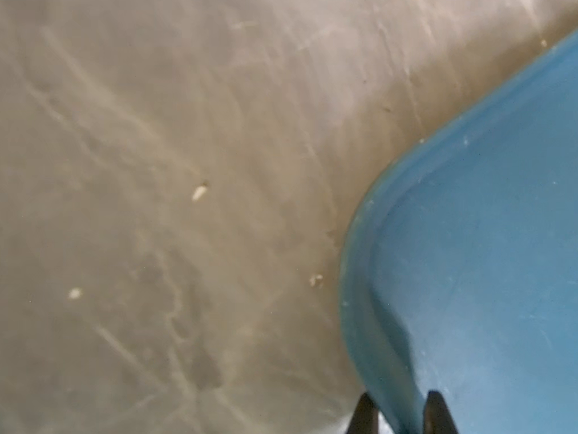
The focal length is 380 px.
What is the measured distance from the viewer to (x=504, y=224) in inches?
3.80

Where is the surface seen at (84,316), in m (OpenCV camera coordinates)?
(-0.040, 0.019, 0.095)

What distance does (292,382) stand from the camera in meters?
0.100

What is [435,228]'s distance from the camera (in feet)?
0.315

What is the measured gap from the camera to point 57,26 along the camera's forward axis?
3.40 inches

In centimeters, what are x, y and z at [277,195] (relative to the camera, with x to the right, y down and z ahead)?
(-0.2, -0.5, 9.3)

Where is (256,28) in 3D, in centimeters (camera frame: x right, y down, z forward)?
(-0.6, -3.9, 8.8)

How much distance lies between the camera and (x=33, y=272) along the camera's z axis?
9.3 cm

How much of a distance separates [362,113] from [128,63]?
0.162 ft

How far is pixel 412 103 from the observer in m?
0.092

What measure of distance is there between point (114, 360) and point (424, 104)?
8.9cm

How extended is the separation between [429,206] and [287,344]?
4.8 cm

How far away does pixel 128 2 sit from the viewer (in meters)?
0.086

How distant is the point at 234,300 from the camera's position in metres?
0.096

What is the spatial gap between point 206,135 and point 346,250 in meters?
0.040

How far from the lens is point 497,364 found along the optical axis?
10.2 cm

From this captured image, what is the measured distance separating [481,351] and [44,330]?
0.338ft

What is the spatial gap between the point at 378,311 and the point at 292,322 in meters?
0.022
